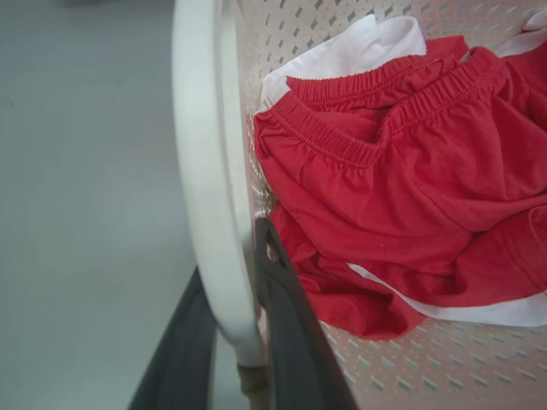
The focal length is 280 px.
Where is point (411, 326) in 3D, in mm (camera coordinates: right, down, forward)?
(83, 73, 170)

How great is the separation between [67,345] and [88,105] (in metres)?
0.195

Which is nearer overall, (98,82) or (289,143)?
(289,143)

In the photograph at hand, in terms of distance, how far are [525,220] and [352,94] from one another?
129 mm

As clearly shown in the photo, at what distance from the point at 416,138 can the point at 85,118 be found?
238 millimetres

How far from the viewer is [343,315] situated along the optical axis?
171 mm

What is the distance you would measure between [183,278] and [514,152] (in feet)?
0.783

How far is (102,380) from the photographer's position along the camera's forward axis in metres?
0.199

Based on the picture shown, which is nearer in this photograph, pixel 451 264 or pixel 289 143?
pixel 289 143

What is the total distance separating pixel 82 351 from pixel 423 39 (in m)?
0.341

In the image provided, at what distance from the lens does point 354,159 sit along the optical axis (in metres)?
0.166

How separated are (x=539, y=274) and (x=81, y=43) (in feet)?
1.191

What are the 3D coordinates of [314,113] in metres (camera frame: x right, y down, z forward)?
(0.023, -0.053, 0.164)

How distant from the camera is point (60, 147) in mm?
200

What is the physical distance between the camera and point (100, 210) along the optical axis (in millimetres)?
205

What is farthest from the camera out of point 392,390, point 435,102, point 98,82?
point 98,82

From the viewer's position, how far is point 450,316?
17.6 centimetres

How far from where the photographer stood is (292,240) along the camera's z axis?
18.4 cm

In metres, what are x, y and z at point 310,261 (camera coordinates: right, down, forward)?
(0.025, 0.039, 0.191)

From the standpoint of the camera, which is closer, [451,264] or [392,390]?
[392,390]

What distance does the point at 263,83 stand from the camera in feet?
0.601

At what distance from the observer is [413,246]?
0.193 m

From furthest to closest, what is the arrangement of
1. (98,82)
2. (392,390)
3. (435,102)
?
1. (98,82)
2. (435,102)
3. (392,390)
